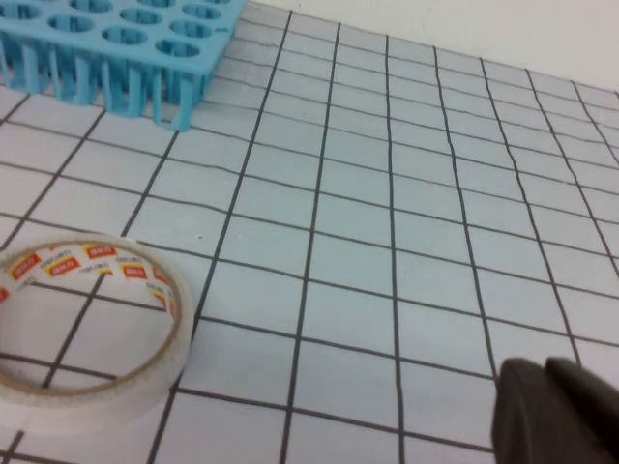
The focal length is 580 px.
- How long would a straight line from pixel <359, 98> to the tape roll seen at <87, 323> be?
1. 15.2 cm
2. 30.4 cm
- 2
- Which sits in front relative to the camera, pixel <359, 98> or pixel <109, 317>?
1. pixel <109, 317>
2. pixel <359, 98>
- 1
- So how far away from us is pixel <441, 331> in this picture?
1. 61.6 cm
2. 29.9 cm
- 2
